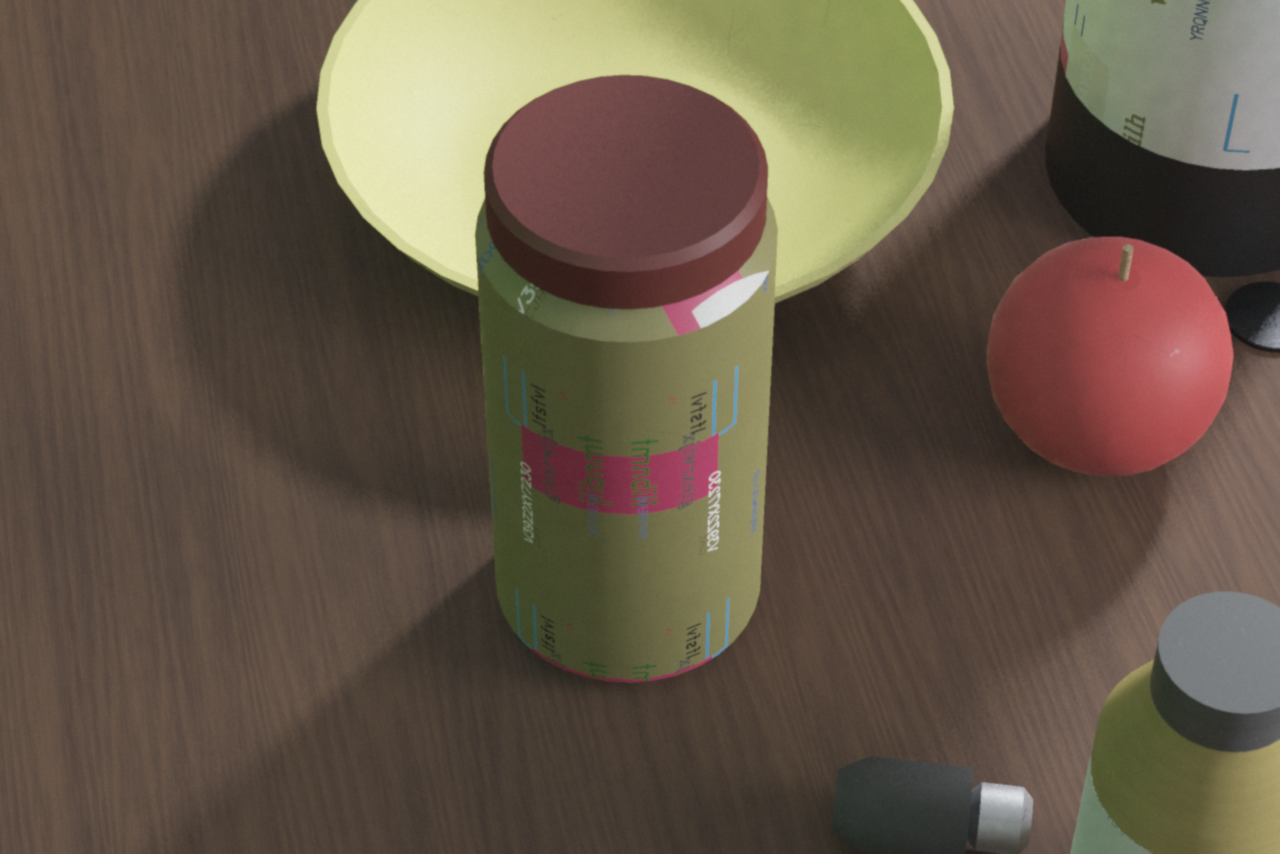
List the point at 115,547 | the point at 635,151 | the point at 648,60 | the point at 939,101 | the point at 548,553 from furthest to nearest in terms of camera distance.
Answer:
1. the point at 648,60
2. the point at 939,101
3. the point at 115,547
4. the point at 548,553
5. the point at 635,151

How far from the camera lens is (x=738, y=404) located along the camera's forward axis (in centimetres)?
61.7

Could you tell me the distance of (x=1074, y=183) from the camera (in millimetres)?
779

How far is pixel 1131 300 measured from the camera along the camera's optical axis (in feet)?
2.260

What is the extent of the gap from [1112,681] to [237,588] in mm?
214

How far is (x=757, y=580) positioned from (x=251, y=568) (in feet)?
0.415

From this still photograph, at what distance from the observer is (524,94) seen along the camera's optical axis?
2.675 ft

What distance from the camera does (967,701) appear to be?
67.8 cm

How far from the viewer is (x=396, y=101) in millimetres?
794

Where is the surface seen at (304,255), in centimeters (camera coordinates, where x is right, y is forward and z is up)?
(-9.2, 77.8, 4.7)

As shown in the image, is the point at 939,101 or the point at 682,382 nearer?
the point at 682,382

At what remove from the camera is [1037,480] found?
724 millimetres

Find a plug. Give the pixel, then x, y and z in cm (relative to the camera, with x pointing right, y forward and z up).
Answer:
(927, 809), at (6.4, 63.4, -8.5)

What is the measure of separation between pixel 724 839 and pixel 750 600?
0.200 feet

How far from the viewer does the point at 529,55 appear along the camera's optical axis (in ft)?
2.694

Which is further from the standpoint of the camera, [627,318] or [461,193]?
[461,193]

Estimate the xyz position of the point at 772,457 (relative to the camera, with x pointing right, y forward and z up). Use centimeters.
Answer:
(3.4, 72.9, -0.8)

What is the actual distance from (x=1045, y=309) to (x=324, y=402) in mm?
189
